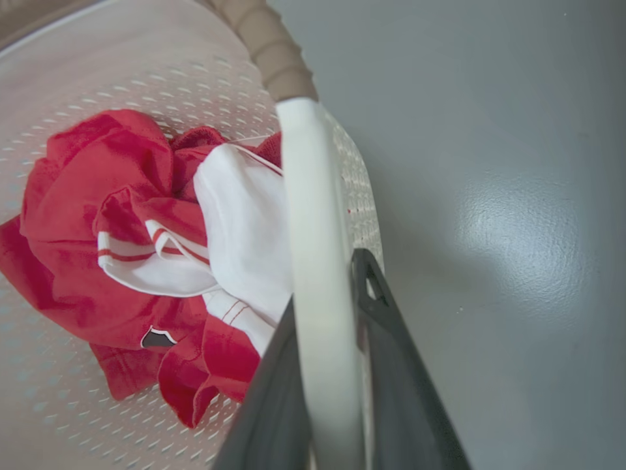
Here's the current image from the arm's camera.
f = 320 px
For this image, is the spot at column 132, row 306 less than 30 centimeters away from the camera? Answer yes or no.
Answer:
Yes
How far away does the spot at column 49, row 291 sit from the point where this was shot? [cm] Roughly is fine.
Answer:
The depth is 20 centimeters.
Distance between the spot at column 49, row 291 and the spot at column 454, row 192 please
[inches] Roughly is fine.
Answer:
I get 10 inches.
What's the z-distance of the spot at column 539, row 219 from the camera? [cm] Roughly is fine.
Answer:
About 18 centimeters from the camera.
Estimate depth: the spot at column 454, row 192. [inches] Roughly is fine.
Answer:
Somewhere near 8 inches.
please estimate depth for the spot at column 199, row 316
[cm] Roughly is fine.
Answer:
The camera is 18 centimeters from the spot at column 199, row 316.
